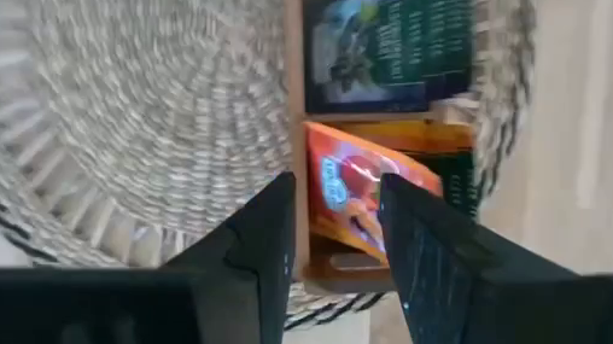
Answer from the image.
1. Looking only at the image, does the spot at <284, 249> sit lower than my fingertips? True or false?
True.
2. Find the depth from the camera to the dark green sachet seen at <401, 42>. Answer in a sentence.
The camera is separated from the dark green sachet seen at <401, 42> by 18.2 centimeters.
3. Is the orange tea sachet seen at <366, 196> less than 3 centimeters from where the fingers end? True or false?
false
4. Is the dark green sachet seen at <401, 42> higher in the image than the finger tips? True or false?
True.
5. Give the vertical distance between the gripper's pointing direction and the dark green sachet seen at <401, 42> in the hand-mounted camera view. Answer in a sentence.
In the gripper's frame, the dark green sachet seen at <401, 42> sits relative to its pointing line, up or down, at 3.3 centimeters up.
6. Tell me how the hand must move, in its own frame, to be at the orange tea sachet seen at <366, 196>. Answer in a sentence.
The fingertips will meet the orange tea sachet seen at <366, 196> after a gripper-frame move of 1.8 centimeters right, 3.2 centimeters down and 6.1 centimeters forward.
